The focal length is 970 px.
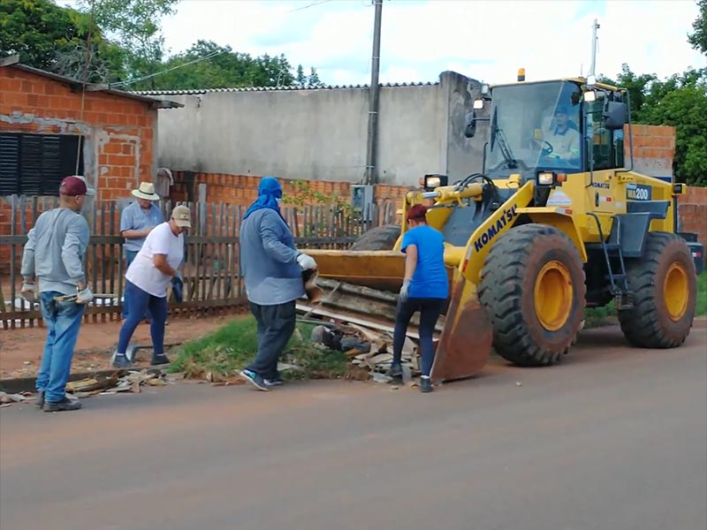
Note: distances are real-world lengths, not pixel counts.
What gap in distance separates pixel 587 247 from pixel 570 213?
2.61ft

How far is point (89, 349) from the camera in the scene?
10227 mm

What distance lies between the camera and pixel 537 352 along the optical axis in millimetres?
9422

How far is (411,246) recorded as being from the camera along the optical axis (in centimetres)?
841

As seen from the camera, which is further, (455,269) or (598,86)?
(598,86)

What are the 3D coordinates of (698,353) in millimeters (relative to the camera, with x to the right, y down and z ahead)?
(3874, 997, 10867)

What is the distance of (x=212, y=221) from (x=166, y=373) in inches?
168

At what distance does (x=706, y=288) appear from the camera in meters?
17.0

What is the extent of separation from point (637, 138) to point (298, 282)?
12889mm

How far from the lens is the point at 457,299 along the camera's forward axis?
8.74 metres

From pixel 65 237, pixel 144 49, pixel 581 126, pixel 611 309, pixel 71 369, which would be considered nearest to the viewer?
pixel 65 237

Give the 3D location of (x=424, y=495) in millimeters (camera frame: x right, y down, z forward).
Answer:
(404, 1308, 5500)

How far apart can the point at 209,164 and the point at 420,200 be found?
13.5 metres

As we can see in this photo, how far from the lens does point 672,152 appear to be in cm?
1962

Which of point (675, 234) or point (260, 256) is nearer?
point (260, 256)

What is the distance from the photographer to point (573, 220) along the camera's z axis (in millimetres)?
10445

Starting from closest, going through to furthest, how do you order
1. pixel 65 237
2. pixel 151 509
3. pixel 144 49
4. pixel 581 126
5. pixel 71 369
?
pixel 151 509
pixel 65 237
pixel 71 369
pixel 581 126
pixel 144 49

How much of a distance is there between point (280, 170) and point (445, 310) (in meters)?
13.3

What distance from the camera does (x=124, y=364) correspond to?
9.12 m

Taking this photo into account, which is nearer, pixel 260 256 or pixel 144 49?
pixel 260 256

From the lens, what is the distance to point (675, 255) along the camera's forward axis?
448 inches

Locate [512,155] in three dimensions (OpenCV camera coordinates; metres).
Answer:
(1.77, -1.23, 10.82)

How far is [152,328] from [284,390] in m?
1.77
